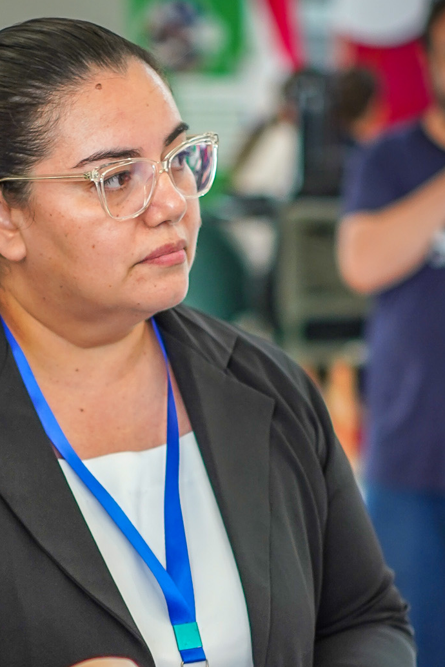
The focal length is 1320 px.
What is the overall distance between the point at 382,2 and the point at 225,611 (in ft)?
17.0

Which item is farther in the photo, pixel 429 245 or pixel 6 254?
pixel 429 245

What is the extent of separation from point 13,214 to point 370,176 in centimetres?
142

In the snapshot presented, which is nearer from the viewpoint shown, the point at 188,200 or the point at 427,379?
the point at 188,200

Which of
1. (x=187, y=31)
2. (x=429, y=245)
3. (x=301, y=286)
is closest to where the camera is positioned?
(x=429, y=245)

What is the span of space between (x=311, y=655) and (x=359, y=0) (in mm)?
5124

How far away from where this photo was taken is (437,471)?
8.83 ft

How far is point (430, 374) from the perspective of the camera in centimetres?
275

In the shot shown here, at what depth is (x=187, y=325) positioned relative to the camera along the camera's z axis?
169 cm

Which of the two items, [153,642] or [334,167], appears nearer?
[153,642]

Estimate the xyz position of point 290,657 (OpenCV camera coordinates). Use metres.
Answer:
(0.08, 0.37, 1.47)

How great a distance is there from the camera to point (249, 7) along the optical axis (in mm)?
8524

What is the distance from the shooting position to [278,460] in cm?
158

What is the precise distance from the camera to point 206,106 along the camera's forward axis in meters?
9.02

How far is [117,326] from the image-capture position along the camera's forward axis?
154 centimetres

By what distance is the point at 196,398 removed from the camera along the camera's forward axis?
158cm

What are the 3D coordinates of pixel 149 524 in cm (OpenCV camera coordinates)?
(-8, 22, 148)

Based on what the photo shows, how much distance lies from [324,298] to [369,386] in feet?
7.67

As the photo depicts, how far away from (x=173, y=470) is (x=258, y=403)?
153 mm

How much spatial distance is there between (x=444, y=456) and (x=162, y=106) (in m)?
1.35

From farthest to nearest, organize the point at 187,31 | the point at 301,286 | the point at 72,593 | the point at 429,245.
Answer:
the point at 187,31, the point at 301,286, the point at 429,245, the point at 72,593

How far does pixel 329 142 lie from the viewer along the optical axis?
589 cm

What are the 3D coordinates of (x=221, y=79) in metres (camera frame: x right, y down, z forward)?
(-0.01, -1.62, 8.64)
